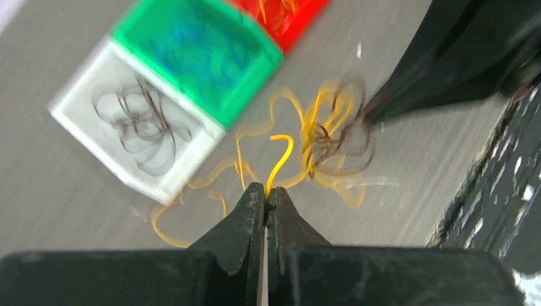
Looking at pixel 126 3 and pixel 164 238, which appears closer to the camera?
pixel 164 238

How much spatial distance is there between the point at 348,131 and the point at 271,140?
101 millimetres

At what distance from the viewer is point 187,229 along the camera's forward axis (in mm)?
479

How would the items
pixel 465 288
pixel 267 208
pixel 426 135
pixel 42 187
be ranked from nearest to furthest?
pixel 465 288, pixel 267 208, pixel 426 135, pixel 42 187

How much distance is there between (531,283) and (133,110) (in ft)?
1.75

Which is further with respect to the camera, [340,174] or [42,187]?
[42,187]

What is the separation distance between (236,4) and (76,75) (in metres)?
0.27

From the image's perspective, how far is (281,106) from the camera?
486 mm

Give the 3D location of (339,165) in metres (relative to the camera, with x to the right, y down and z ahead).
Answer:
(0.088, 0.015, 0.463)

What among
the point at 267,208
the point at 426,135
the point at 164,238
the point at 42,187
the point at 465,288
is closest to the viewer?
the point at 465,288

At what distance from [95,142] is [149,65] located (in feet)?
0.37

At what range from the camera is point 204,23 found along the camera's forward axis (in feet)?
1.69

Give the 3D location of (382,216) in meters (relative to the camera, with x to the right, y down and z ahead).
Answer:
(0.137, 0.077, 0.446)

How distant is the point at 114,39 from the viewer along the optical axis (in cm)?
44.8

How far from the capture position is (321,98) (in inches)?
18.85

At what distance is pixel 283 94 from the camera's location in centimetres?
48.8

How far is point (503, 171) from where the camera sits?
43.2 centimetres

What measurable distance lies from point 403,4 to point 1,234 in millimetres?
649

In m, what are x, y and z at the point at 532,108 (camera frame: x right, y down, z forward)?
(0.319, -0.055, 0.438)

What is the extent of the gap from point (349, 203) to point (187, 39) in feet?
1.04

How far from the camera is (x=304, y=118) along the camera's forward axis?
479mm

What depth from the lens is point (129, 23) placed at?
1.480 ft
